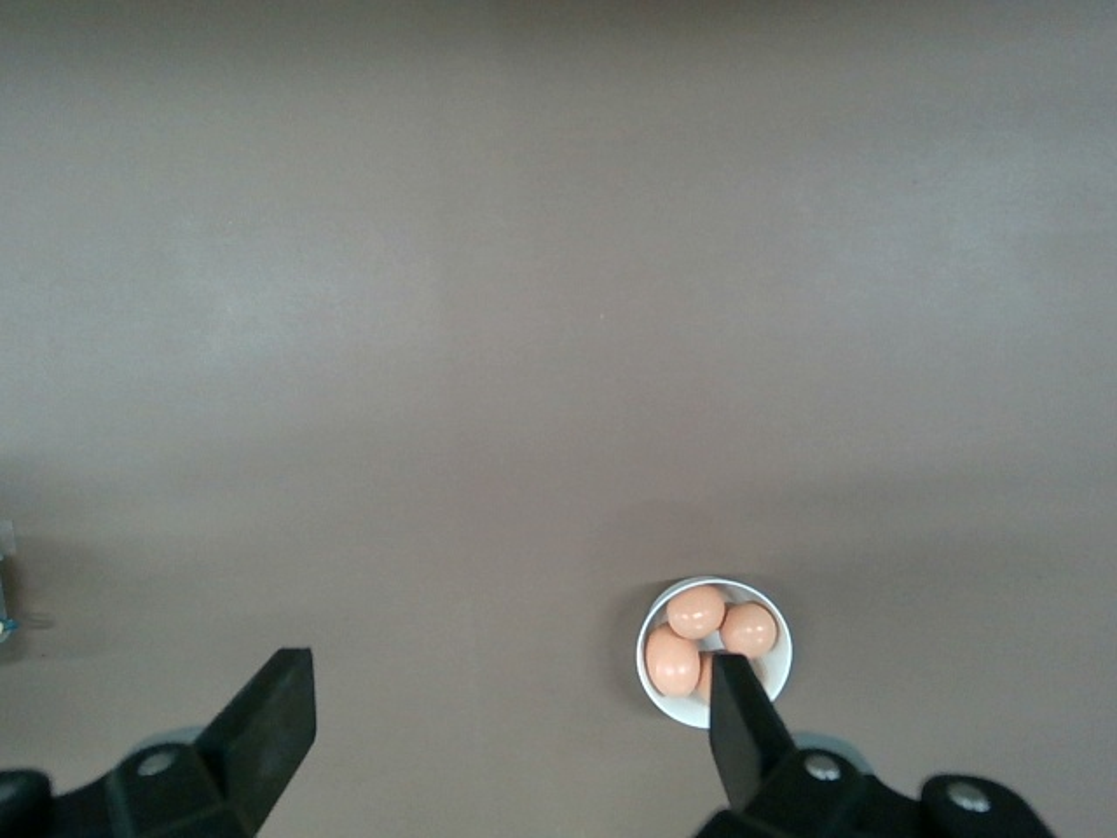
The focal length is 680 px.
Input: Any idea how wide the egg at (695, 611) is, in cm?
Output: About 4.4 cm, judging by the image.
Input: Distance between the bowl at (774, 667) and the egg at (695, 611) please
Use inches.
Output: The distance is about 3.1 in.
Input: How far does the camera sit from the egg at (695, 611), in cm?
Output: The depth is 50.6 cm.
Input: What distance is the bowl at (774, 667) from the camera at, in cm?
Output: Maybe 51.7 cm.
